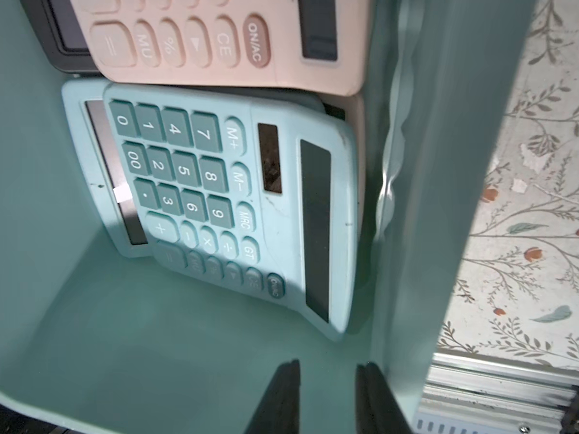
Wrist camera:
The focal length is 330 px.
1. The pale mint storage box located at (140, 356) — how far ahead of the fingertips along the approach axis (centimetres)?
6.1 centimetres
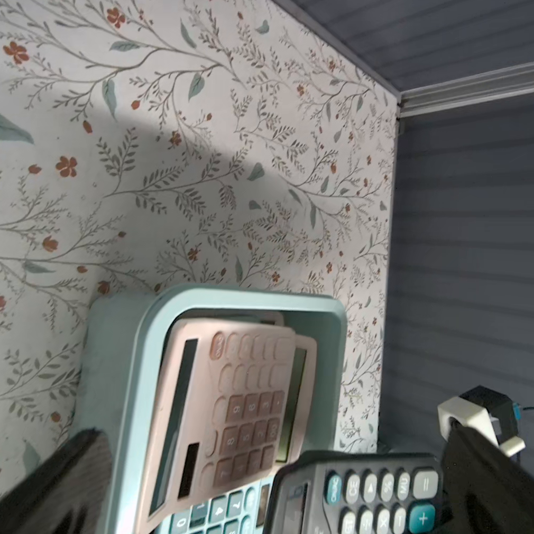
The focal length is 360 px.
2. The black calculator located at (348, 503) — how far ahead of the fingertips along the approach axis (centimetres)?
6.9 centimetres
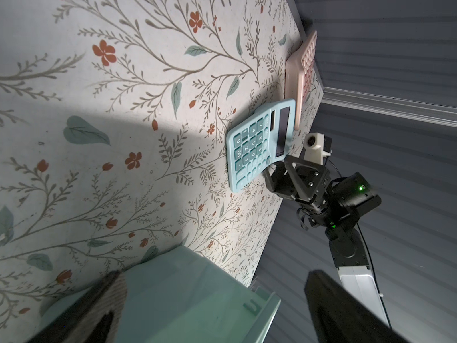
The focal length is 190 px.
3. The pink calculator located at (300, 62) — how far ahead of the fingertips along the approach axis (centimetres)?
29.7 centimetres
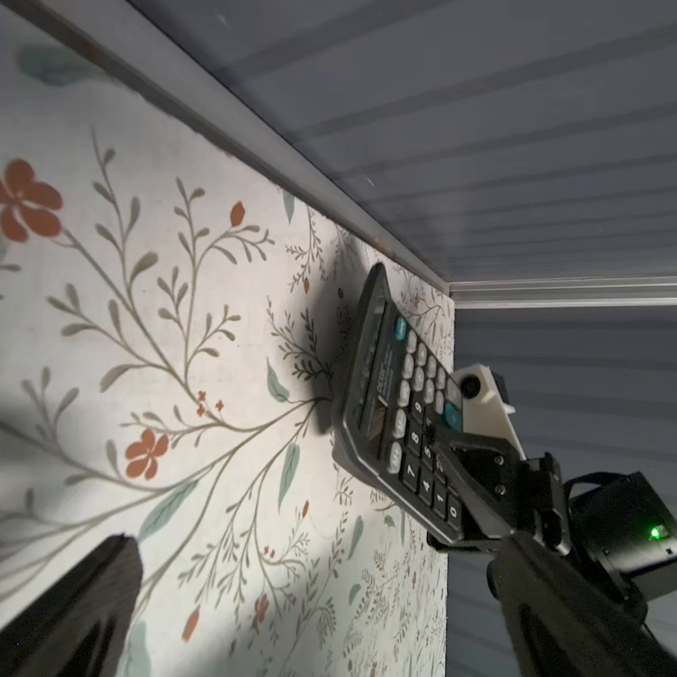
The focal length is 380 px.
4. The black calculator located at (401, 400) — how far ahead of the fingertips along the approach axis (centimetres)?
12.2 centimetres
